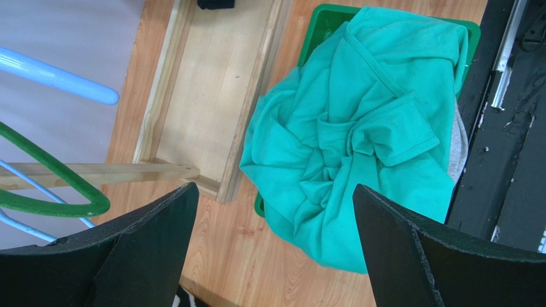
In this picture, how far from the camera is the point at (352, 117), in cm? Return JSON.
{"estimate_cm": 33.7}
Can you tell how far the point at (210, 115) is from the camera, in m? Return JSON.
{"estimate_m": 0.584}
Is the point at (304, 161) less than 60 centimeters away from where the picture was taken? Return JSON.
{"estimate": true}
